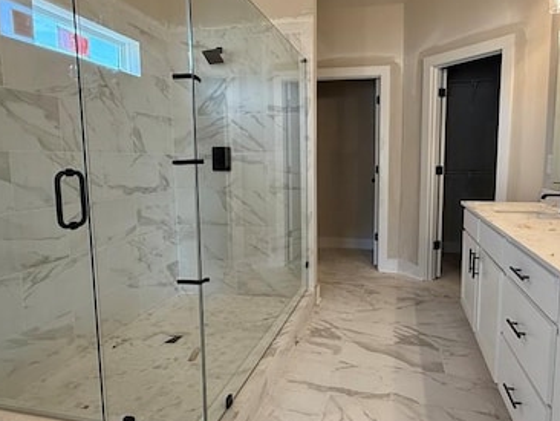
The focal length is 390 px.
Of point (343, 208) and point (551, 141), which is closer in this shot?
point (551, 141)

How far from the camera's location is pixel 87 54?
223cm

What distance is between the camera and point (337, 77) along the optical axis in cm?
378

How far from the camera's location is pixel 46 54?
202 centimetres

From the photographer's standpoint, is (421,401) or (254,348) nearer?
(421,401)

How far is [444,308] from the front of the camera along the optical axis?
2847 mm

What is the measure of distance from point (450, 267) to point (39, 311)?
348cm

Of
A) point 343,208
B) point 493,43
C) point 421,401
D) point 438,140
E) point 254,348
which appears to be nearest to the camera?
point 421,401

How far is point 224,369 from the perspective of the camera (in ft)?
5.98

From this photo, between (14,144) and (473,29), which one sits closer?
(14,144)

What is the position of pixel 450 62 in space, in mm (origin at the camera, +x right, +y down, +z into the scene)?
(1406, -1212, 3005)

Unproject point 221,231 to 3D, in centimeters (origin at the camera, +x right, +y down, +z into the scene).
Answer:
(-36, 14, 265)

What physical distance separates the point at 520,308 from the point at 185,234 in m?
2.07

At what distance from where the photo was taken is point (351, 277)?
146 inches

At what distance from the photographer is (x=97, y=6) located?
7.30 feet

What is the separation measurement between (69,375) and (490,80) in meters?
4.39

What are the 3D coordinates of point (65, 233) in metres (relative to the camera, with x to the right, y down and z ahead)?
(-1.09, 0.11, 2.16)

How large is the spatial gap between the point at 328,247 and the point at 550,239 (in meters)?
3.68

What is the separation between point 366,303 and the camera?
3.01 m

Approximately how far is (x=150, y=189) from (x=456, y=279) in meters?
2.75

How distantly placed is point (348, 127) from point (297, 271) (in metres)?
2.43

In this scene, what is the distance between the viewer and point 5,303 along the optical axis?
1912mm

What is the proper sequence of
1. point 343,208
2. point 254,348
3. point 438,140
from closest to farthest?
point 254,348 → point 438,140 → point 343,208
